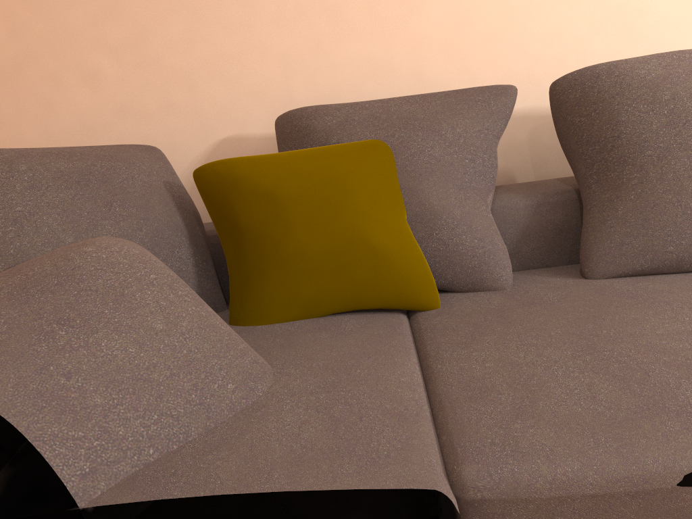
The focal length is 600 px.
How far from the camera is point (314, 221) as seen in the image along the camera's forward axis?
152cm

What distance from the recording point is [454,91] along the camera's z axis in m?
1.83

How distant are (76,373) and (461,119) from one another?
1.24 metres

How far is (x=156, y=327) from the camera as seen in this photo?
1074 mm

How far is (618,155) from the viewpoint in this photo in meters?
1.59

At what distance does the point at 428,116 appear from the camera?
68.6 inches

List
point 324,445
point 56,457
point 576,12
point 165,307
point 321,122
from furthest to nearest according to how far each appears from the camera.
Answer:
1. point 576,12
2. point 321,122
3. point 165,307
4. point 324,445
5. point 56,457

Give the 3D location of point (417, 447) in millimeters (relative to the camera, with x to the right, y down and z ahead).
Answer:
(115, 304, 968)

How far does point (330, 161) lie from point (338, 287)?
350 mm

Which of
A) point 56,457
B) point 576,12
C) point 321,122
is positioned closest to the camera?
point 56,457

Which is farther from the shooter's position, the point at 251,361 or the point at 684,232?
the point at 684,232

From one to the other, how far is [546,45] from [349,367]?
4.77 feet

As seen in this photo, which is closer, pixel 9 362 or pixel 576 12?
pixel 9 362

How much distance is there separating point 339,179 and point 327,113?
362mm

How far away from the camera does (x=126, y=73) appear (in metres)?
2.12

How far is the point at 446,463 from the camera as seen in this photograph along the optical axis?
95 centimetres

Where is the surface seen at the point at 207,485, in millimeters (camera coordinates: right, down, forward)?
(-205, 336, 891)

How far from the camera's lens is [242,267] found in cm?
157

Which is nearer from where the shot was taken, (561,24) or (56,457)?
(56,457)

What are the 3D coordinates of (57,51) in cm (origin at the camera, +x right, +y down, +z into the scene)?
(-102, -73, 211)

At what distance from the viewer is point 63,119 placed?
7.12 ft

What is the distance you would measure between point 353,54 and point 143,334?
140cm

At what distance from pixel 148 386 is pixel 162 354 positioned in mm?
65
